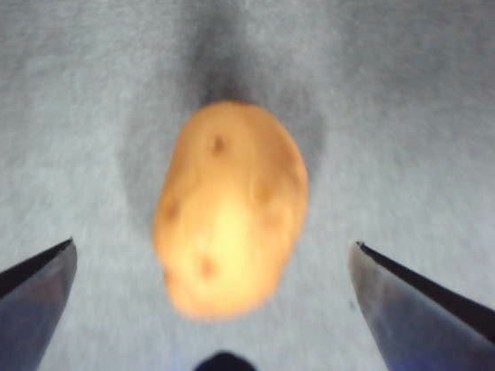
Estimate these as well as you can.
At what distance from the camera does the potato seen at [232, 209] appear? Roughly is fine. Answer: 158 millimetres.
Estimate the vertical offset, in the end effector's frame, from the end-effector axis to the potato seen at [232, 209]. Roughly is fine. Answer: Up 2 millimetres.
